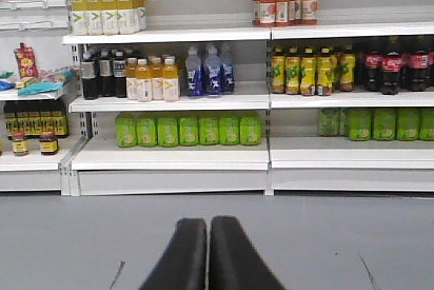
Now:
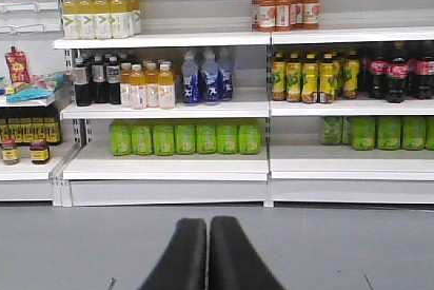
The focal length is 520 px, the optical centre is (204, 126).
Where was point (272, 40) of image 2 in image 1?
[272, 35]
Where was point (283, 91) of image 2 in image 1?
[283, 84]
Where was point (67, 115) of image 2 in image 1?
[76, 108]
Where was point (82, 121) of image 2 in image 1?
[89, 114]
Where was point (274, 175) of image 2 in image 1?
[274, 165]
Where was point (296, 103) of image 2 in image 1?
[295, 96]
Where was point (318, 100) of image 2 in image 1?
[316, 93]
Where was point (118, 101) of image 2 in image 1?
[124, 95]
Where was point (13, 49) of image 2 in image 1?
[21, 45]
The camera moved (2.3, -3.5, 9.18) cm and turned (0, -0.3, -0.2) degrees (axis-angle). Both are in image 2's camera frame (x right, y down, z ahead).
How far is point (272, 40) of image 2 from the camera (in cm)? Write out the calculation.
Match in image 1: (272, 35)
Lens distortion: small
With the camera's turn undone = (272, 35) rotated by (0, 0.3, 0.2) degrees = (275, 35)
Shift in y = 35 - 40 = -5 px, too small to triangulate
Depth by eye: about 204.4 cm
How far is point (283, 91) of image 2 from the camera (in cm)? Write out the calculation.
Match in image 1: (283, 84)
Lens distortion: small
With the camera's turn undone = (283, 84) rotated by (0, 0.3, 0.2) degrees = (286, 84)
Shift in y = 84 - 91 = -7 px, too small to triangulate
Depth by eye: about 218.4 cm
